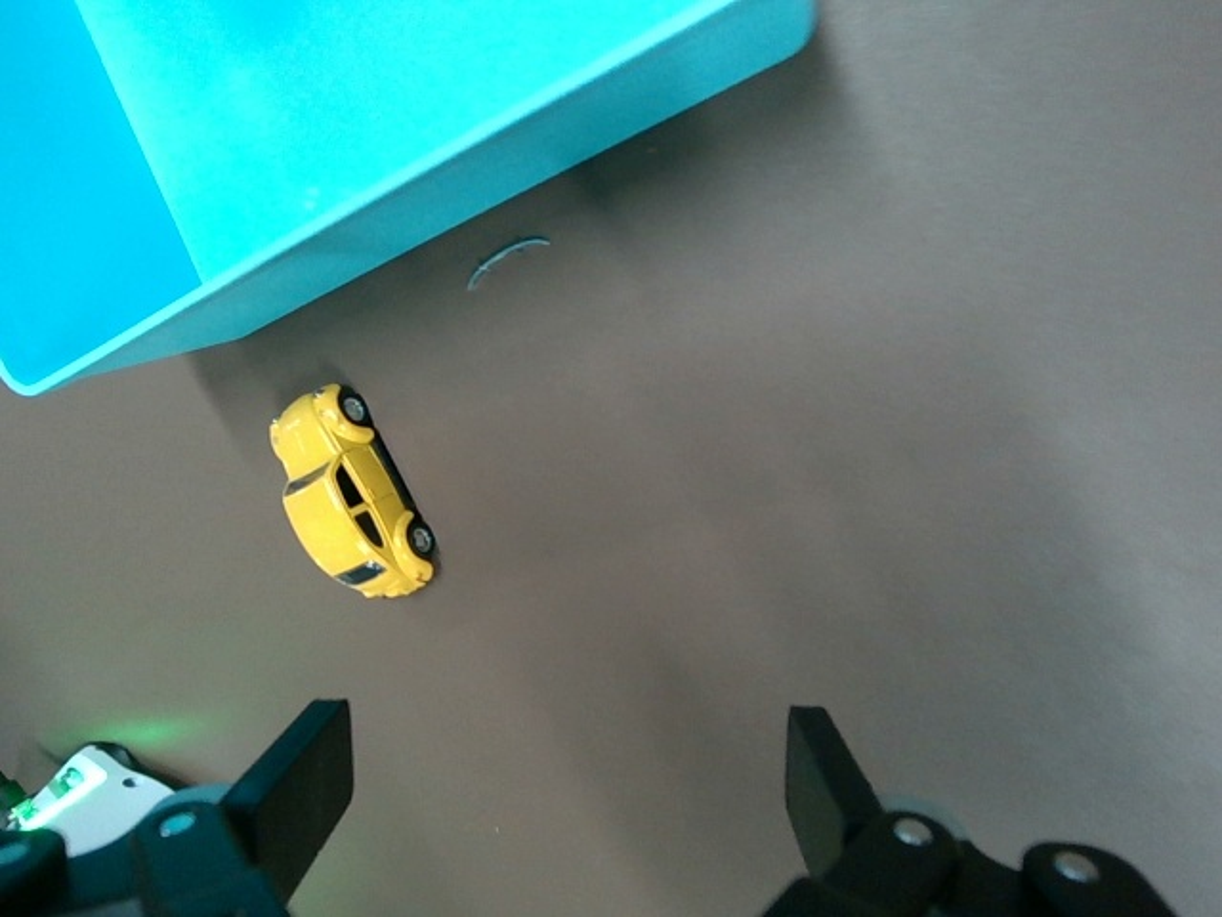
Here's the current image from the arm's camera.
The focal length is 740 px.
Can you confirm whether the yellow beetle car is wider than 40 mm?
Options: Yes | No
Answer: Yes
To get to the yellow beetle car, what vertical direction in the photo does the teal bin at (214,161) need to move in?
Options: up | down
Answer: down
